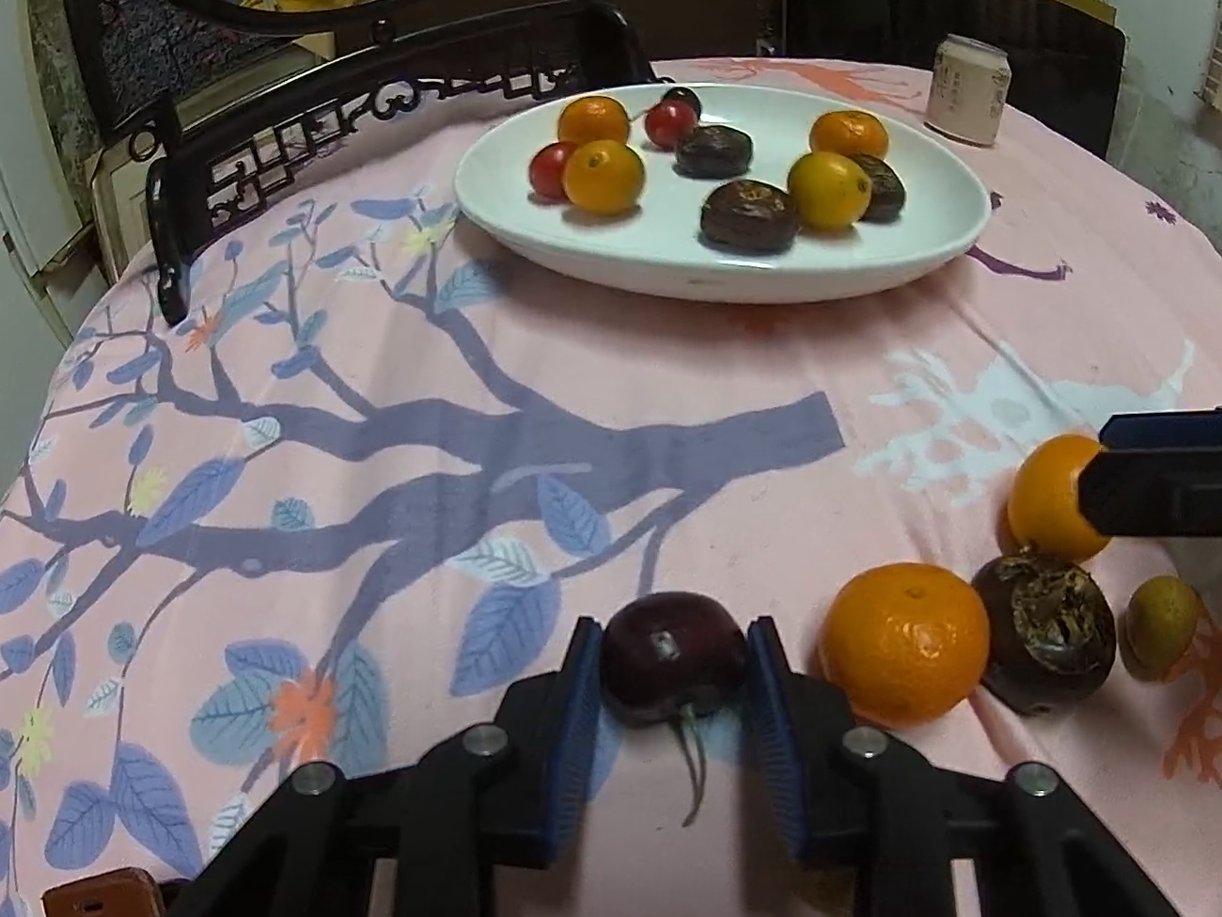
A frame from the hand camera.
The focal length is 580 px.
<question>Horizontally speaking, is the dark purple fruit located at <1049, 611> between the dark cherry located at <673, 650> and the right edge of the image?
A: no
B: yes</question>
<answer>B</answer>
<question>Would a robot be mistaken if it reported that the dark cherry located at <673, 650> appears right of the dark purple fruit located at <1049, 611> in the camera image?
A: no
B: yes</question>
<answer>B</answer>
